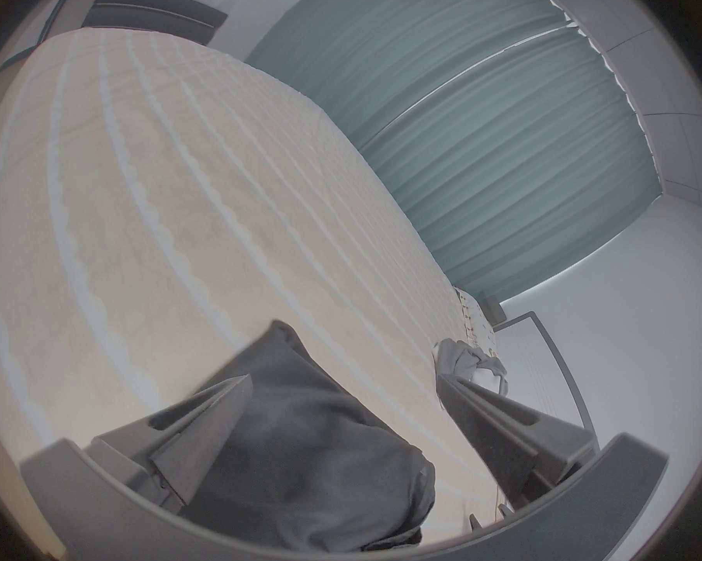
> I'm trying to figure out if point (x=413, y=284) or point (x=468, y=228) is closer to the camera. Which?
Point (x=413, y=284).
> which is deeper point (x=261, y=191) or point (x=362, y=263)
Point (x=362, y=263).
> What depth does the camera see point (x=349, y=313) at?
About 281 mm.
